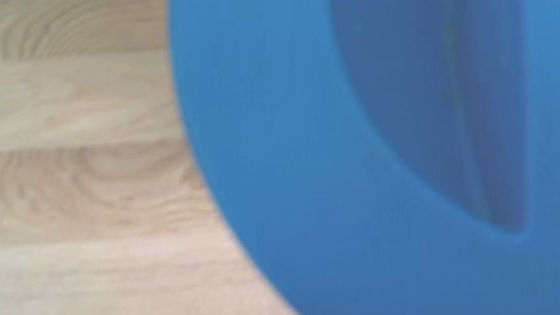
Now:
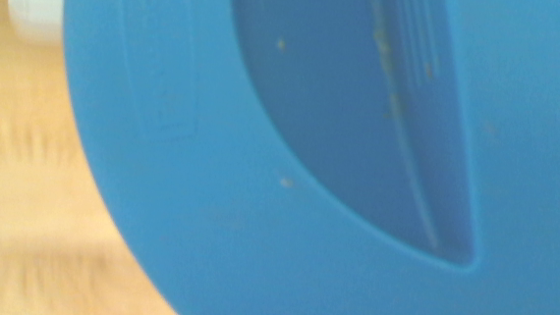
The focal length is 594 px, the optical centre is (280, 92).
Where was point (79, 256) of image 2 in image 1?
[57, 148]
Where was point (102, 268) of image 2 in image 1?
[84, 158]
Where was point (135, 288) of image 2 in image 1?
[123, 174]
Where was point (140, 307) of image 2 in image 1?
[132, 194]
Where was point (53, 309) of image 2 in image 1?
[36, 207]
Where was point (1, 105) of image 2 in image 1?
out of view
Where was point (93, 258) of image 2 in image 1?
[73, 148]
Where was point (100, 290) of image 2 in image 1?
[85, 182]
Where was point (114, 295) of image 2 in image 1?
[101, 185]
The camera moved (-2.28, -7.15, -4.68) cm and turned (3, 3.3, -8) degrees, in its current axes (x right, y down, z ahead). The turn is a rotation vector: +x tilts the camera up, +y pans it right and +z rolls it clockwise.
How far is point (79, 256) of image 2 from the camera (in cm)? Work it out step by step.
Match in image 1: (57, 148)
Lens distortion: small
Corrected for the turn = (57, 148) rotated by (-3, -3.3, 8) degrees = (8, 146)
Shift in y = 146 - 256 = -110 px
Pixels from centre = 146 - 92 = 54 px
Depth = (focal length * move down - pixels from centre * move ahead) / shift = (594 * (-7.15) - 54 * (-4.68)) / (-110) = (-4247.1 - (-252.72)) / (-110) = -3994.38 / (-110) = 36.3 cm
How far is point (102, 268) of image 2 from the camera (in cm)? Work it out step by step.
Match in image 1: (84, 158)
Lens distortion: small
Corrected for the turn = (84, 158) rotated by (-3, -3.3, 8) degrees = (34, 160)
Shift in y = 160 - 268 = -108 px
Pixels from centre = 160 - 92 = 68 px
Depth = (focal length * move down - pixels from centre * move ahead) / shift = (594 * (-7.15) - 68 * (-4.68)) / (-108) = (-4247.1 - (-318.24)) / (-108) = -3928.86 / (-108) = 36.4 cm
